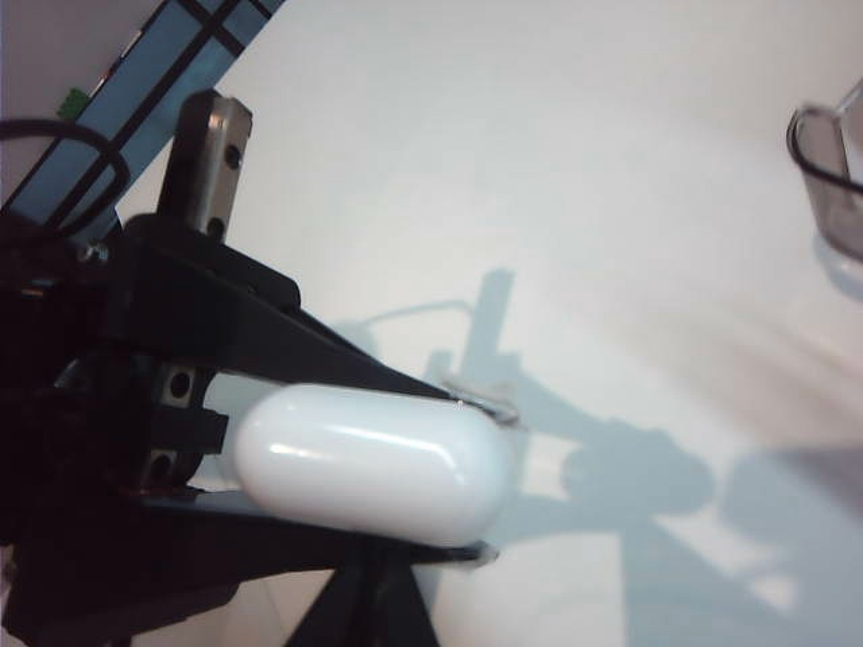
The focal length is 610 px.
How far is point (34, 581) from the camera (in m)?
0.12
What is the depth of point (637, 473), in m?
0.24
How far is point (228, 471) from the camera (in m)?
0.37
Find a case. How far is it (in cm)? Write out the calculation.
Location: (370, 465)
Opposite edges: (361, 532), (386, 394)
Size in pixels = sqrt((386 - 361)**2 + (532 - 394)**2) = 140 px
Physical size ~ 2.2 cm
Distance from the camera = focal length * physical size / size in pixels = 610 * 2.2 / 140 = 9.6 cm
